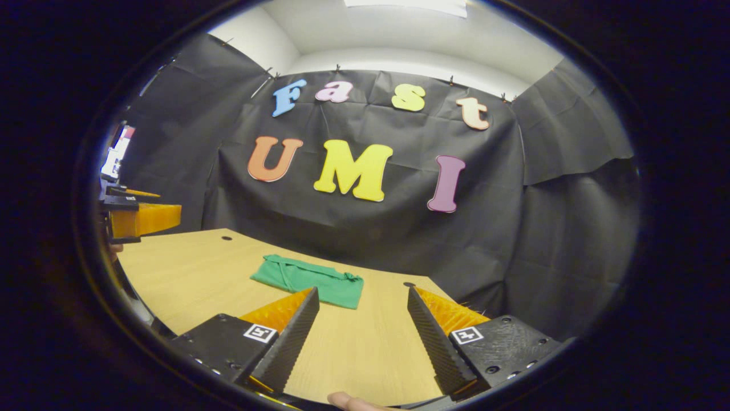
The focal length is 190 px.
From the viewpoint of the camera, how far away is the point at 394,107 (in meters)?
0.883

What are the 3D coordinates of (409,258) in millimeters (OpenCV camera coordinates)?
(212, 270, 871)

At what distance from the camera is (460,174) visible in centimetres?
80.8

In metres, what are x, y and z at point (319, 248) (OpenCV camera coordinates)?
(-0.244, 0.215, 0.892)

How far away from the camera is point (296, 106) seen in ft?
3.028

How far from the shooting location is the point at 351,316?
0.403 meters

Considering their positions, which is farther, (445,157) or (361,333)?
(445,157)

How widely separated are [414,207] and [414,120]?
548mm

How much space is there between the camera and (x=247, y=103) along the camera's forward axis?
35.21 inches

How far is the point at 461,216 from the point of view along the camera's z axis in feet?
2.686

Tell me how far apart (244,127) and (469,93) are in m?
1.524

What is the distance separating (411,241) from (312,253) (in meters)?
0.512

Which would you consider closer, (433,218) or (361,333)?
(361,333)

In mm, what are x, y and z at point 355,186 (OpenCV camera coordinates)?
(-58, -136, 886)

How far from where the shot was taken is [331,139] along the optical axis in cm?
90.0

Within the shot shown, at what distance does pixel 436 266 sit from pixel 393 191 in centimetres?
48.8

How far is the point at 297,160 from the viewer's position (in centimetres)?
90.2

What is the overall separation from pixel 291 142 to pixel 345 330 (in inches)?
40.26

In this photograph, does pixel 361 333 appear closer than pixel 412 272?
Yes

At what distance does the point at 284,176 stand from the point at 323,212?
1.047ft

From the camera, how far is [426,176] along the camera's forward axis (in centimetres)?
83.2
